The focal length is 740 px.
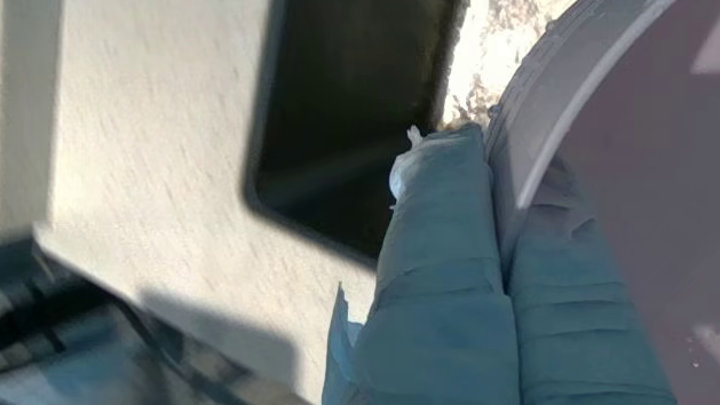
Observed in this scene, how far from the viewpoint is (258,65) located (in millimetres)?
412

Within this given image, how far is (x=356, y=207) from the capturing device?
1.495 ft

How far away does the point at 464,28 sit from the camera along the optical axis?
57.3 cm

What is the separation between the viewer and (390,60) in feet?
1.752

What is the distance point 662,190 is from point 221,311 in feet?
1.129

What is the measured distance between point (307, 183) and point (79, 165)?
147 millimetres

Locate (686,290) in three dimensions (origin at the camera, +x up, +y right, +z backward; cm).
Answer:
(-2.0, 7.5, -16.4)

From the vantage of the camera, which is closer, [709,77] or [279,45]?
[709,77]

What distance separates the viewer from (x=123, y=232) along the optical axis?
485 mm

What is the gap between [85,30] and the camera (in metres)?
0.453

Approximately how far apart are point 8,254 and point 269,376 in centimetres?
23.3

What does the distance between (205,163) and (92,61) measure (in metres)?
0.097

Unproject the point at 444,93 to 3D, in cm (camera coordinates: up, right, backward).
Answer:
(8.9, 7.0, -59.4)

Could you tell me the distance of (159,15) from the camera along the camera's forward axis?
0.424 meters

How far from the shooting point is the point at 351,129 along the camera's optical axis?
20.22 inches

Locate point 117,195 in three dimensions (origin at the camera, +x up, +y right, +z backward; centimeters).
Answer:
(0.5, -15.1, -47.8)

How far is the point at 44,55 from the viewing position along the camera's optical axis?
1.572ft

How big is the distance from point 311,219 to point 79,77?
172 mm

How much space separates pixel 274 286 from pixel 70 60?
0.622 feet

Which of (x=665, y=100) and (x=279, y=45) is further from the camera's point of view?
(x=279, y=45)
